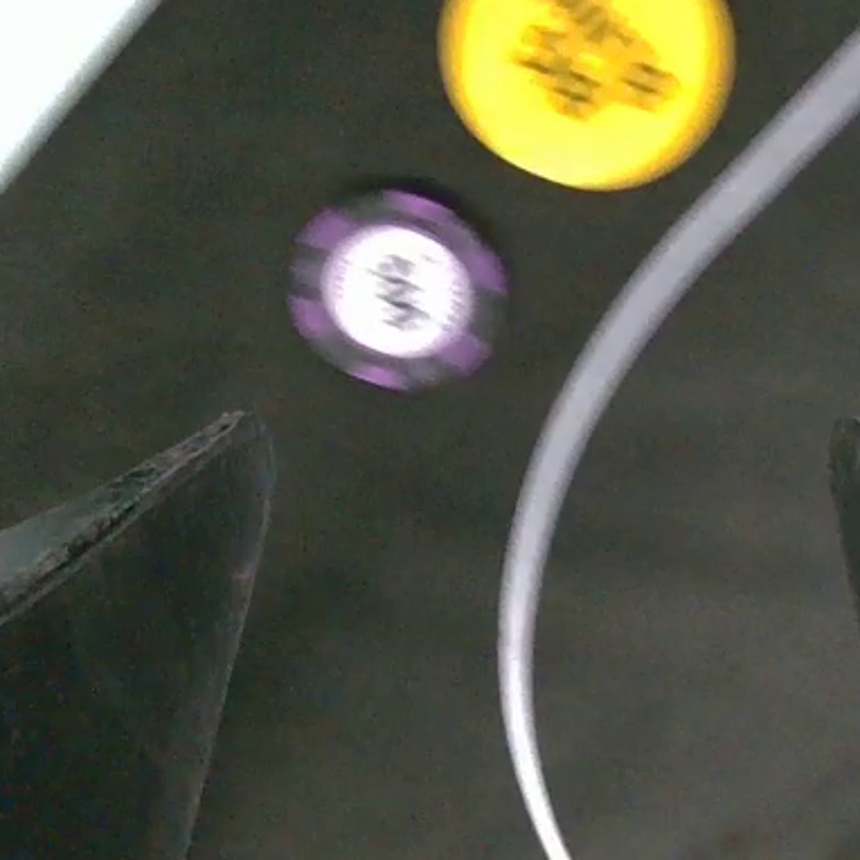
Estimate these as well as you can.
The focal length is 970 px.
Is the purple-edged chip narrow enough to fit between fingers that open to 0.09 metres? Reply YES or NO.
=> YES
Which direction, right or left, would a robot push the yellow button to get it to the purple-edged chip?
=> left
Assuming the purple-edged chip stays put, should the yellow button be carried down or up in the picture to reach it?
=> down
